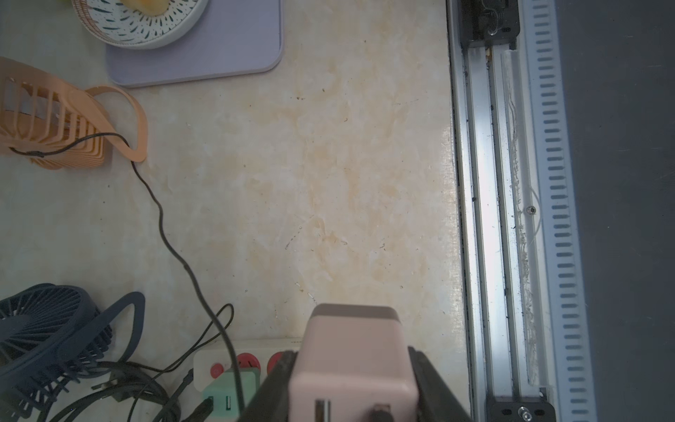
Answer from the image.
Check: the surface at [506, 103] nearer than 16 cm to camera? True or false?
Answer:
false
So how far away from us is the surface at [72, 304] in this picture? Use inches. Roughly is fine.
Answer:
10 in
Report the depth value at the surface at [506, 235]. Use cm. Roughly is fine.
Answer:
29 cm
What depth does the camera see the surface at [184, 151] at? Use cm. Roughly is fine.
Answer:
33 cm
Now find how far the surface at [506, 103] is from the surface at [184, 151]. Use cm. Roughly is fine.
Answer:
43 cm
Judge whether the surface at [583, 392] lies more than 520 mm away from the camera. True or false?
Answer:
false
